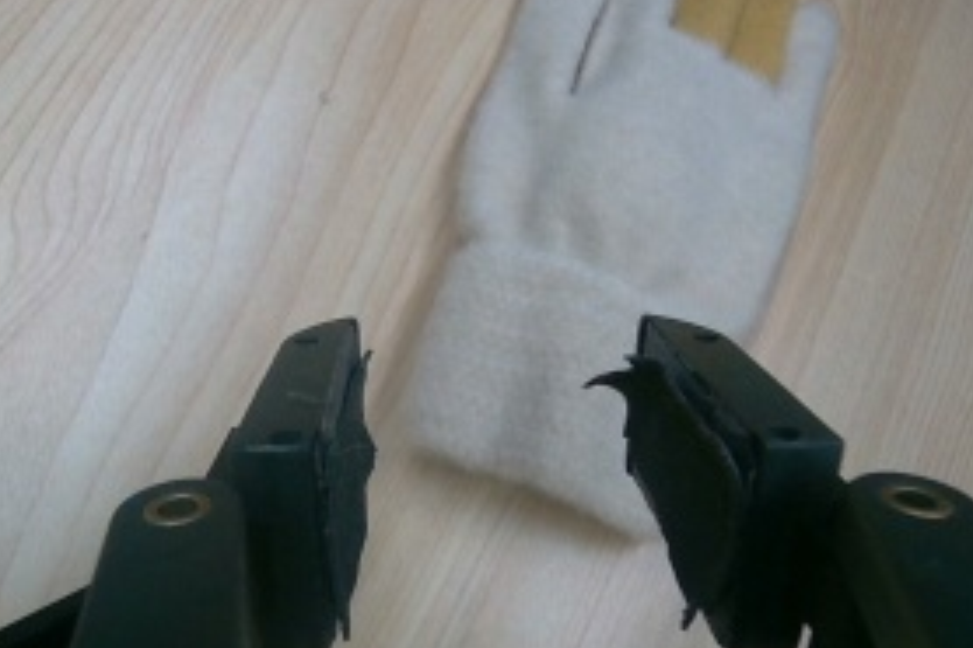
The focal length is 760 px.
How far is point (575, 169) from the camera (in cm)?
18.6
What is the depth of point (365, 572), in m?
0.175
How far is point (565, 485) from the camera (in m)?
0.163
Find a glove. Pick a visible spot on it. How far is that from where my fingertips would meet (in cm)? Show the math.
Where the fingertips would meet: at (481, 363), depth ≈ 10.8 cm
Glove: at (617, 187), depth ≈ 18.4 cm
Forward = object depth - fingertip depth = 18.4 - 10.8 = 7.6 cm
Right of the fingertips ≈ 3.6 cm
Down from the fingertips ≈ -4.6 cm
Straight-line distance = √(forward² + right² + down²) = √(7.6² + 3.6² + (-4.6)²) = 9.6 cm
